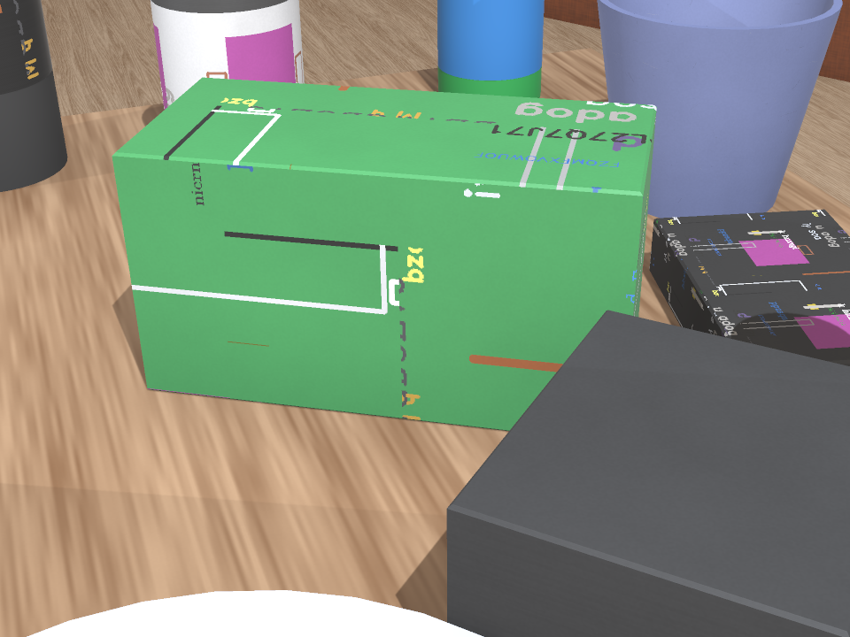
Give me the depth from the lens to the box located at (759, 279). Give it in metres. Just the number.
0.373
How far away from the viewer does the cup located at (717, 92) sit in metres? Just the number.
0.420
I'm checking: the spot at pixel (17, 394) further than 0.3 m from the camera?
Yes.
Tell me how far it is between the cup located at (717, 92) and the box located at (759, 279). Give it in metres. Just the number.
0.082
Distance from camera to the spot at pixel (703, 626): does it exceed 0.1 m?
Yes.
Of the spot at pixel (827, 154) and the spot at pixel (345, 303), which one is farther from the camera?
spot at pixel (827, 154)
